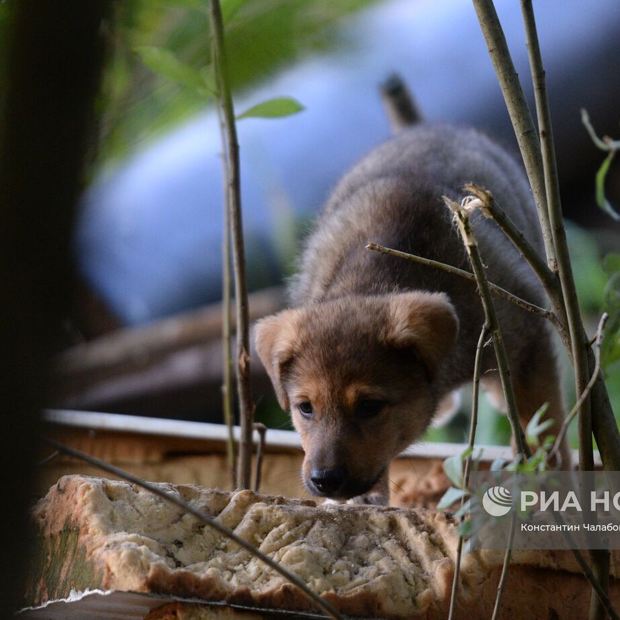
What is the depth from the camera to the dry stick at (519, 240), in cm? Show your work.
Opposite edges: (468, 193), (560, 285)
Real size parallel to the image plane ≈ 7.7 cm
Size in pixels = sqrt((560 - 468)^2 + (285 - 193)^2) = 130 px
Focal length ≈ 5130 px
Depth = focal length * real size / size in pixels = 5130 * 7.7 / 130 = 303.9 cm
